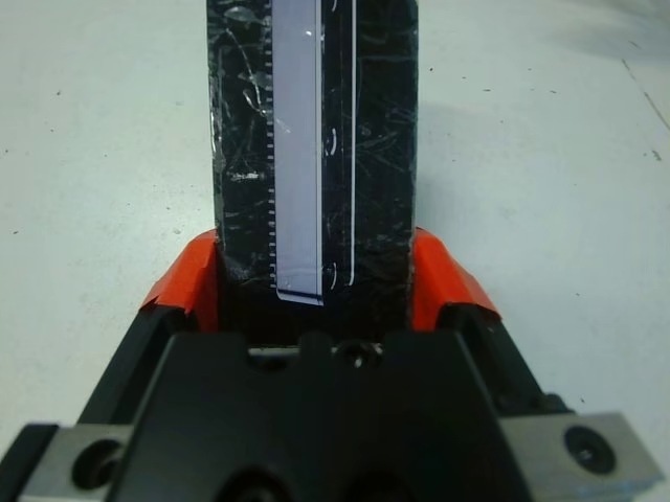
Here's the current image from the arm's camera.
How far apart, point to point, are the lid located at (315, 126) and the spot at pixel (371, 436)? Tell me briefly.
Approximately 3.2 in.

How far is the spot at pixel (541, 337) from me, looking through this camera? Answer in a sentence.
The camera is 4.6 in from the spot at pixel (541, 337).

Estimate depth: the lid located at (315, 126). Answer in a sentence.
It's roughly 3.6 in from the lens.

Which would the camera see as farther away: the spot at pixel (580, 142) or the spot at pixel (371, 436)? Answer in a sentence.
The farther one is the spot at pixel (580, 142).

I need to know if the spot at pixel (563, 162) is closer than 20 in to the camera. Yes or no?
yes

